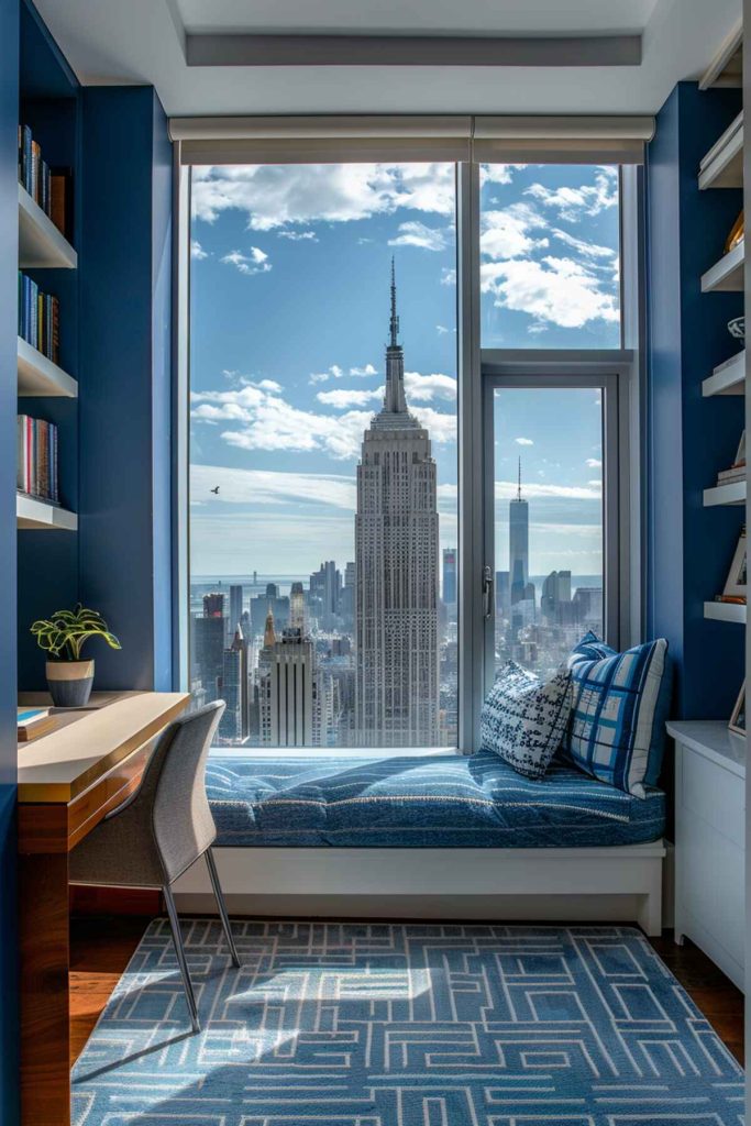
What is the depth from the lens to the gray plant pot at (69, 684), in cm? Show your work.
Edge pixels: (45, 675), (94, 675)
Real size across the line of sight ≈ 14.5 cm
Size in pixels = 94 − 45 = 49 px
Focal length ≈ 810 px
Depth = focal length × real size ÷ size in pixels = 810 × 14.5 ÷ 49 = 239.7 cm
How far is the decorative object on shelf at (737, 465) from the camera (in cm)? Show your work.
Edge pixels: (745, 435), (716, 485)
Real size across the line of sight ≈ 18.5 cm
Size in pixels = √((745 − 716)² + (485 − 435)²) = 58 px
Depth = focal length × real size ÷ size in pixels = 810 × 18.5 ÷ 58 = 258.4 cm
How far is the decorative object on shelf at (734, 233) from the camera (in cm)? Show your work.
Edge pixels: (743, 212), (725, 253)
Real size across the line of sight ≈ 14.5 cm
Size in pixels = √((743 − 725)² + (253 − 212)²) = 45 px
Depth = focal length × real size ÷ size in pixels = 810 × 14.5 ÷ 45 = 261.0 cm
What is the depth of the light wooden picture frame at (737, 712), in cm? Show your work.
Edge pixels: (743, 681), (743, 737)
Real size across the line of sight ≈ 17.0 cm
Size in pixels = 737 − 681 = 56 px
Depth = focal length × real size ÷ size in pixels = 810 × 17.0 ÷ 56 = 245.9 cm
